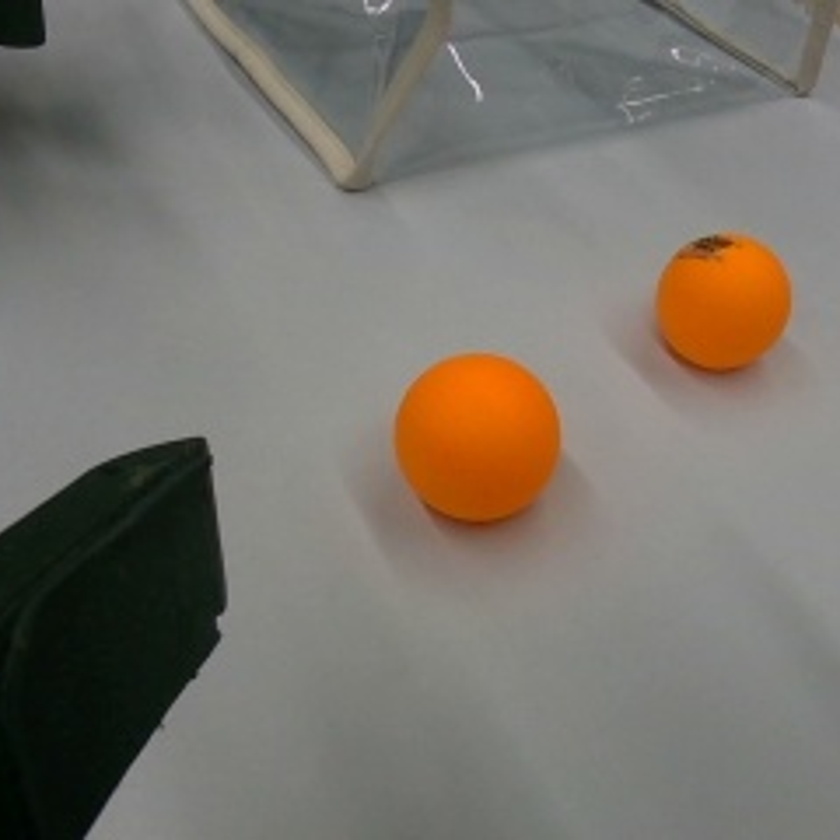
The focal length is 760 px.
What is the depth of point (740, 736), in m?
0.162
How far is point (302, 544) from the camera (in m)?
0.181
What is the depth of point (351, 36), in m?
0.368
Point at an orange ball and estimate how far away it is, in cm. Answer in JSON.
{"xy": [477, 414], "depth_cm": 16.8}
